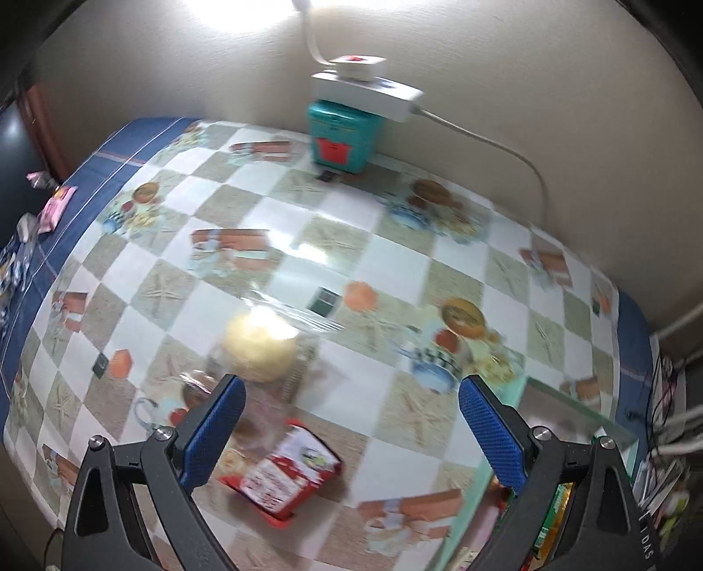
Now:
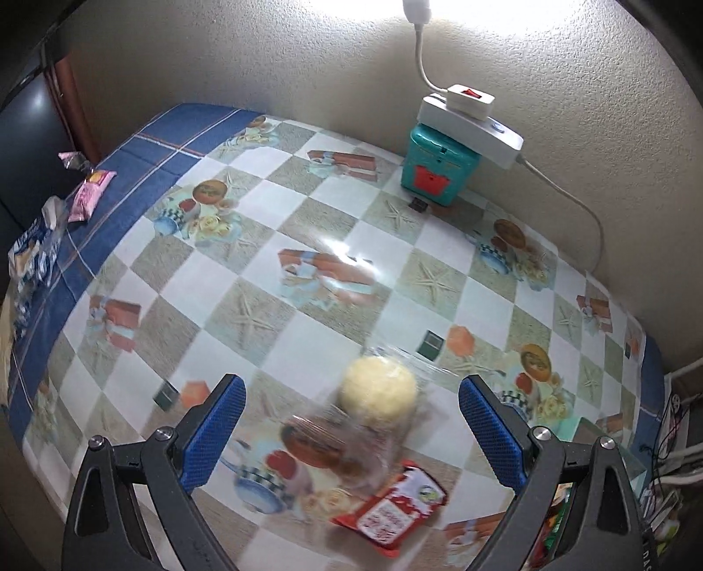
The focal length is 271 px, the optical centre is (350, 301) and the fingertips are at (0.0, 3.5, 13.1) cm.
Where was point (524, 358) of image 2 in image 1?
[446, 313]
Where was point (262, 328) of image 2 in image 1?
[172, 298]
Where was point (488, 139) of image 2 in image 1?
[376, 97]
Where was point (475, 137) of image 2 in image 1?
[363, 98]
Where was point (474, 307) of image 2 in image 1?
[379, 263]
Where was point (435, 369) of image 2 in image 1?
[323, 323]
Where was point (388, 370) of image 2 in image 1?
[261, 321]
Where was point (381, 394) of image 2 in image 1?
[247, 341]
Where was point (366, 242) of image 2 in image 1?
[267, 214]
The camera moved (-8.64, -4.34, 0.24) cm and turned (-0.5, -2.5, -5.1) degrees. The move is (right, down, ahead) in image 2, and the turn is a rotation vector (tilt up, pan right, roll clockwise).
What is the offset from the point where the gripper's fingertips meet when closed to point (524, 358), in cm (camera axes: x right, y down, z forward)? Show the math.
Match in image 1: (446, 313)
Lens distortion: too large to triangulate
Depth by eye ~ 24.5 cm
Right of the camera ~ 18.9 cm
Down from the camera ~ 6.2 cm
Offset = (right, down, depth) - fingertips = (18.9, 6.2, 24.5) - (0.0, 3.5, 13.1) = (18.9, 2.7, 11.4) cm
Is that point where the fingertips would close? no
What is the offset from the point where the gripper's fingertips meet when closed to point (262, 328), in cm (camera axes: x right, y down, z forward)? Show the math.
Match in image 1: (172, 298)
Lens distortion: too large to triangulate
Depth by eye ~ 22.8 cm
Right of the camera ~ -7.7 cm
Down from the camera ~ 2.4 cm
Offset = (right, down, depth) - fingertips = (-7.7, 2.4, 22.8) - (0.0, 3.5, 13.1) = (-7.7, -1.1, 9.7) cm
Is that point where the fingertips would close? no
